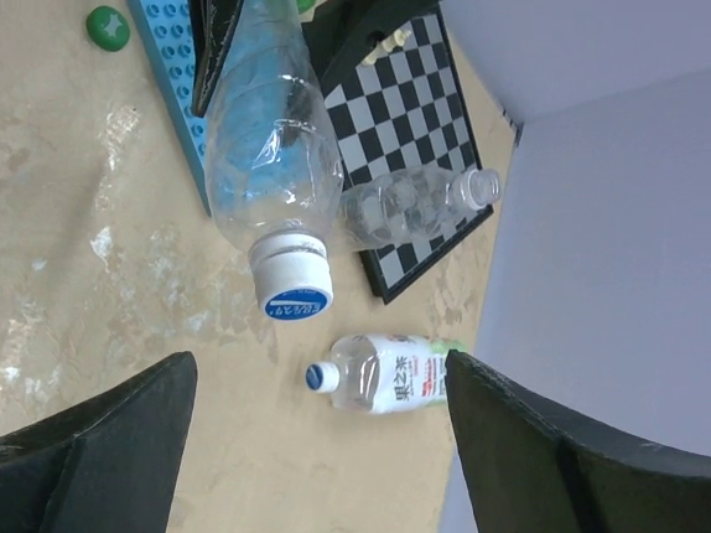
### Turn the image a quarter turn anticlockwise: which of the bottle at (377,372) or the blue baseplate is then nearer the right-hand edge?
The bottle

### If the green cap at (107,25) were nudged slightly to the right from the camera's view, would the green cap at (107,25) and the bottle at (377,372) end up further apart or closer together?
Closer together

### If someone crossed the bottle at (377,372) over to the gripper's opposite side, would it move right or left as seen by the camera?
Left

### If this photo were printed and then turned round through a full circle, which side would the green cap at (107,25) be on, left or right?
Left

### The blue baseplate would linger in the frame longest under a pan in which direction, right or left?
Left

